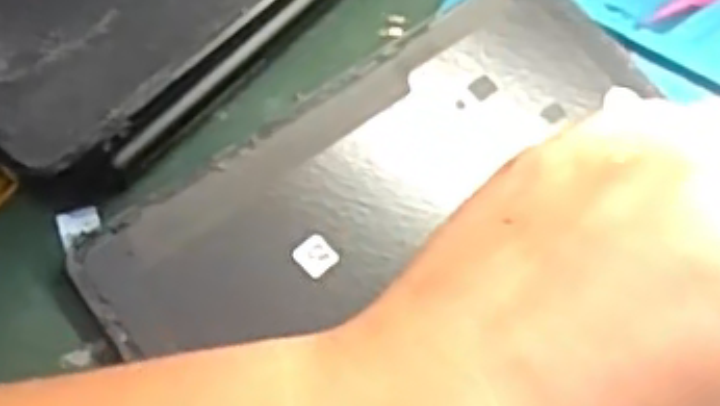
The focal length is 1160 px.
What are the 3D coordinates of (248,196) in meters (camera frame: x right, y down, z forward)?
(-0.028, -0.002, 0.293)

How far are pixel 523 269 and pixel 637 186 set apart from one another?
0.026 m

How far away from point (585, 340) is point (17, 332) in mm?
141

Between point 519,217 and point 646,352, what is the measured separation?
38 mm

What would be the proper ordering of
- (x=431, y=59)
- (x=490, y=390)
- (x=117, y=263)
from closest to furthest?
(x=490, y=390) → (x=117, y=263) → (x=431, y=59)

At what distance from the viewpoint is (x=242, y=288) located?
283mm

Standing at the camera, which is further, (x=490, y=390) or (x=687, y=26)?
(x=687, y=26)

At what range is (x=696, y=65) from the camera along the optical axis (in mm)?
328

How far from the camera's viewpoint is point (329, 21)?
32.8 centimetres

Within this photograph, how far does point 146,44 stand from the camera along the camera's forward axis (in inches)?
11.52

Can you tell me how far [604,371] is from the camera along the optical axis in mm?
201

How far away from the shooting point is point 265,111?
313 millimetres

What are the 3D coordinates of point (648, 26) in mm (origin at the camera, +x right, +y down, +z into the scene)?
(79, -49, 331)

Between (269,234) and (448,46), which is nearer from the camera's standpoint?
(269,234)

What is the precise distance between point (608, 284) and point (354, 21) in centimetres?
14.4

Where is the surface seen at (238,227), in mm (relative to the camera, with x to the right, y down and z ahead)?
(-30, 6, 288)

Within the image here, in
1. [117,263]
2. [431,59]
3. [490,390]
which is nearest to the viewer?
[490,390]

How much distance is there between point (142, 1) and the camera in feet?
0.974

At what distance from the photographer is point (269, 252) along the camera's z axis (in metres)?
0.287

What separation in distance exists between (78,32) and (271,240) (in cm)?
7.3

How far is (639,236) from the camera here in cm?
21.0

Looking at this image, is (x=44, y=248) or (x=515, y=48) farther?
(x=515, y=48)
